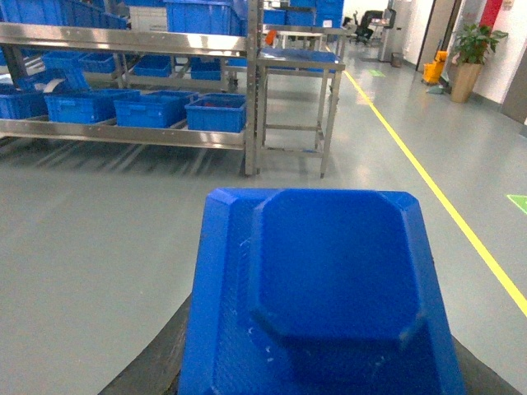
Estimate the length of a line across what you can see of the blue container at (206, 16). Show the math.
Physical span ≈ 33.6 cm
Opposite edges: (167, 15), (231, 18)
Apparent span = sqrt((231 - 167)^2 + (18 - 15)^2) = 64 px
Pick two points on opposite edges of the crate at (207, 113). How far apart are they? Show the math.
Physical span ≈ 35.3 cm
Opposite edges: (187, 113), (244, 113)
Apparent span = 244 - 187 = 57 px
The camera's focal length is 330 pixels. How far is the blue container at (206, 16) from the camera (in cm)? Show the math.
Depth = focal length * physical span / apparent span = 330 * 33.6 / 64 = 173.2 cm
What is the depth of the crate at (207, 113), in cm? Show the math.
Depth = focal length * physical span / apparent span = 330 * 35.3 / 57 = 204.4 cm
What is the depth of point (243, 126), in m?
2.203
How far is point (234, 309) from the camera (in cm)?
6.3
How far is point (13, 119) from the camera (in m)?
2.068
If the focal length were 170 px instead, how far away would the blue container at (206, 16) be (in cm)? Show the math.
Depth = focal length * physical span / apparent span = 170 * 33.6 / 64 = 89.2 cm
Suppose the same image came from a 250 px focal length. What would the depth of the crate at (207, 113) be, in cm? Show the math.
Depth = focal length * physical span / apparent span = 250 * 35.3 / 57 = 154.8 cm
